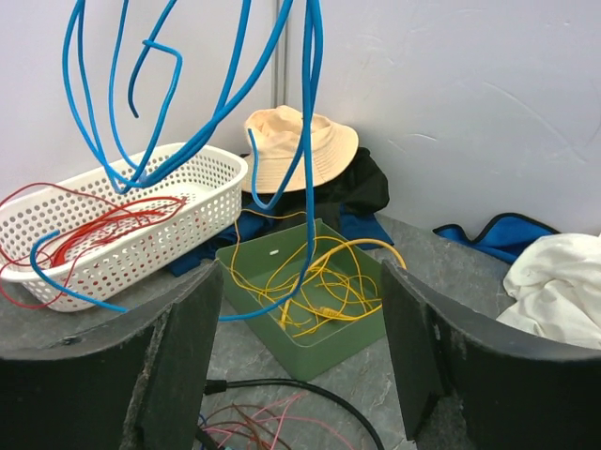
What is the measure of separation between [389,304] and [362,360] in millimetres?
327

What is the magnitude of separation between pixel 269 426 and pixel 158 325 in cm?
31.8

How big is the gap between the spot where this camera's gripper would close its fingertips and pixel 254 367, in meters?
0.304

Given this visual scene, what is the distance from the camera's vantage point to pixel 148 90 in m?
0.639

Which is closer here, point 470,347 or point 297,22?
point 470,347

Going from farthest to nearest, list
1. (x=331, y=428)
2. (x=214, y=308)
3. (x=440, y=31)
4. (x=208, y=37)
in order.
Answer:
1. (x=208, y=37)
2. (x=440, y=31)
3. (x=331, y=428)
4. (x=214, y=308)

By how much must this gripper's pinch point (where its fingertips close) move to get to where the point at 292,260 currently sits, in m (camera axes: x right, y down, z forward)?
(-0.019, 0.034, 0.430)

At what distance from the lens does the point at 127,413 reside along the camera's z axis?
0.226 feet

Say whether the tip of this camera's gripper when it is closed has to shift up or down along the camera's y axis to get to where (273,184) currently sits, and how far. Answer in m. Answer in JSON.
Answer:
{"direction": "up", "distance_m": 0.091}

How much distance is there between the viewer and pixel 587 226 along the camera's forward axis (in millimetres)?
584

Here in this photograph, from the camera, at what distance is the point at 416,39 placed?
0.645m

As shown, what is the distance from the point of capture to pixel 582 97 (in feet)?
1.743

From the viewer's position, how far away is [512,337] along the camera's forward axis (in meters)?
0.076

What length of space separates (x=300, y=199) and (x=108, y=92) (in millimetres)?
356

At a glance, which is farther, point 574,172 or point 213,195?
point 574,172

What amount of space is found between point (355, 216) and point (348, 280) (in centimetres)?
15.7

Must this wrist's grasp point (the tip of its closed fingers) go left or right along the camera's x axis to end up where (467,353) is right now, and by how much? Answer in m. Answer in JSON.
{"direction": "right", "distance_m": 0.033}

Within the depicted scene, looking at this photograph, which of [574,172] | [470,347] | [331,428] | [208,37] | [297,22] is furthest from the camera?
[297,22]

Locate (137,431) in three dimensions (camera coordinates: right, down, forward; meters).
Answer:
(-0.034, 0.042, 0.074)

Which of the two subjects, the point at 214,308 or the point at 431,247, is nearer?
the point at 214,308

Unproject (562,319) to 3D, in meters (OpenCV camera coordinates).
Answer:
(0.321, 0.116, 0.455)

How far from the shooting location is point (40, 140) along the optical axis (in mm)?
539

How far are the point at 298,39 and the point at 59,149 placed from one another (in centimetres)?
51.9

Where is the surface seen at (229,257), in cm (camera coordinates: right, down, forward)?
(-10.4, 4.2, 50.4)

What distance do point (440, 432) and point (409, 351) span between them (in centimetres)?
2.6

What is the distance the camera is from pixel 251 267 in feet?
1.771

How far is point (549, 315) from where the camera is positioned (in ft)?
1.535
